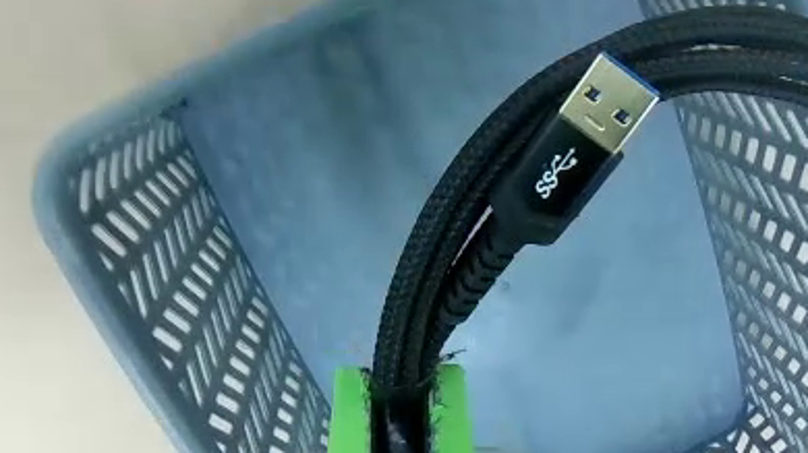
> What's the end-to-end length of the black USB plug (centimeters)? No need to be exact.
3 cm
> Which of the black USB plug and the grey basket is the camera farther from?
the grey basket
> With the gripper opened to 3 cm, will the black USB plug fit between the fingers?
yes
